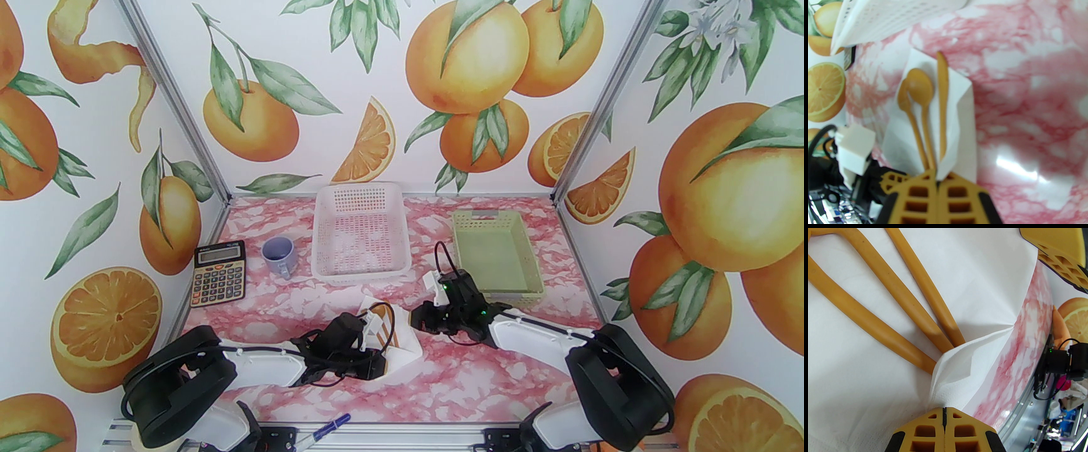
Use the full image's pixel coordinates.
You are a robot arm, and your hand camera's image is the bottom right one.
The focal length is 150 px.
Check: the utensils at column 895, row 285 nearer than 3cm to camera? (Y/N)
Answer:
N
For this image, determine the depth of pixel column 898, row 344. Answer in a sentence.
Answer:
Its depth is about 7.0cm.
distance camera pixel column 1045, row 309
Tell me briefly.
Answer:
30.6cm, roughly.
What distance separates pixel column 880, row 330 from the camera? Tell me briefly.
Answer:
6.3cm.
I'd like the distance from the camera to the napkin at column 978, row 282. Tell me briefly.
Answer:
Looks like 11.3cm.
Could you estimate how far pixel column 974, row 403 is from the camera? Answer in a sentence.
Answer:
Its depth is about 11.9cm.
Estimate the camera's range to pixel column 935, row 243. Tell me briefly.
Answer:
Close to 8.4cm.
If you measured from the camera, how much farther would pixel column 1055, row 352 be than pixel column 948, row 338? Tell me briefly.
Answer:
18.9cm farther.
